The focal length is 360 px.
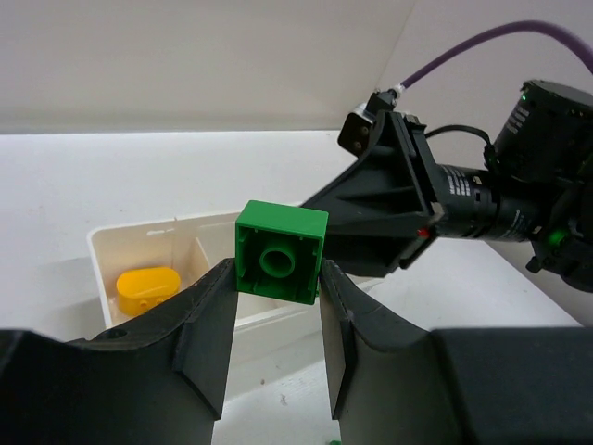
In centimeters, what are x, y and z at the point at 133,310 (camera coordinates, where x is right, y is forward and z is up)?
(-16.7, 36.7, -8.4)

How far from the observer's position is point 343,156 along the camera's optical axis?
2.683ft

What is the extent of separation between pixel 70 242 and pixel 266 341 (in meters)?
0.262

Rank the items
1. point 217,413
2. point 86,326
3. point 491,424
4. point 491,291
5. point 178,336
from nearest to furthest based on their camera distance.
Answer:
1. point 491,424
2. point 178,336
3. point 217,413
4. point 86,326
5. point 491,291

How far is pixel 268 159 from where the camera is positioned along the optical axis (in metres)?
0.703

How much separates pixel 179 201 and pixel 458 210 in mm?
403

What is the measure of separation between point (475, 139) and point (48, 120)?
2.609 feet

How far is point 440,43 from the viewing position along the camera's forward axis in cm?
77.9

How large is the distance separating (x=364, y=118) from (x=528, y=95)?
12.3cm

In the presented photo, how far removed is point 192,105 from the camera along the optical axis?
69.8cm

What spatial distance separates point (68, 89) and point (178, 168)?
0.206m

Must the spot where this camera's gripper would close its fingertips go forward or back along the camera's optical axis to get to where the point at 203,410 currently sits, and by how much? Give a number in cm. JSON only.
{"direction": "back", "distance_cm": 5.9}

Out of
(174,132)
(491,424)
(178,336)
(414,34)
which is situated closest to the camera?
(491,424)

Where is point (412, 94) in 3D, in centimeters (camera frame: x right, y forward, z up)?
(27.2, 85.7, 31.8)

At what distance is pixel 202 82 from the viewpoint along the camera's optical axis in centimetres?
67.7

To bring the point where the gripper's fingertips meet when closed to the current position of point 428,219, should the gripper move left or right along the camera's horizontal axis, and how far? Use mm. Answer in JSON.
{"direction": "right", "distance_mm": 84}

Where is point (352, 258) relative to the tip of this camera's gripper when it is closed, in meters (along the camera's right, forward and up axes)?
(0.044, 0.106, -0.005)

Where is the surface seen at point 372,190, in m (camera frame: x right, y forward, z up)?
(0.049, 0.236, 0.024)

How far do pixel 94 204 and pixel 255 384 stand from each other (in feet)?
1.039

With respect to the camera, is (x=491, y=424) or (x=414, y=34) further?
(x=414, y=34)

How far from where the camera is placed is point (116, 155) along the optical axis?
571 millimetres

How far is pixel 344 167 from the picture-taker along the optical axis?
30.55 inches

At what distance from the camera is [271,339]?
0.369m

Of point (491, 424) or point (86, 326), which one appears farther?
point (86, 326)

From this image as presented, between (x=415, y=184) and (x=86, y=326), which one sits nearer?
(x=415, y=184)

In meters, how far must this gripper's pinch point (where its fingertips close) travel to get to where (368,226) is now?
0.086

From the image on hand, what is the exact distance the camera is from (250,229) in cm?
13.5
